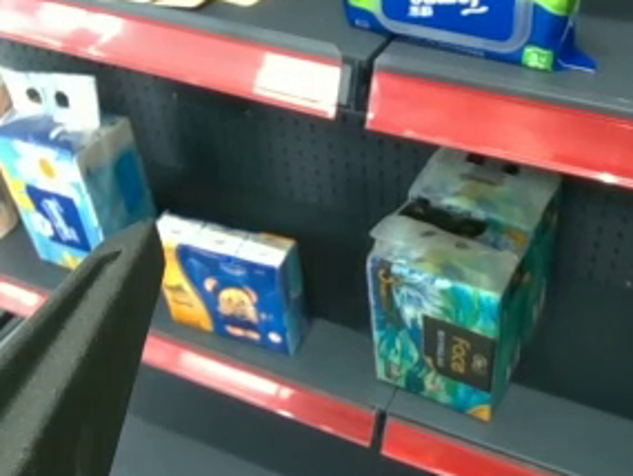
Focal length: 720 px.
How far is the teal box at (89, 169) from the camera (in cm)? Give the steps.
Real span ≈ 14.6 cm
Edges: (16, 202), (136, 149)
Span in pixels = √((136 − 16)² + (202 − 149)²) = 131 px
Depth = focal length × real span ÷ span in pixels = 720 × 14.6 ÷ 131 = 80.2 cm
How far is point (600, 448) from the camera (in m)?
0.700
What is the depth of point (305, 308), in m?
0.788
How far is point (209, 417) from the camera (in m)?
1.078
